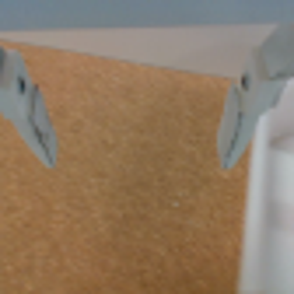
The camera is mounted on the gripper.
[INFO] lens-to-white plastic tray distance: 0.380 metres
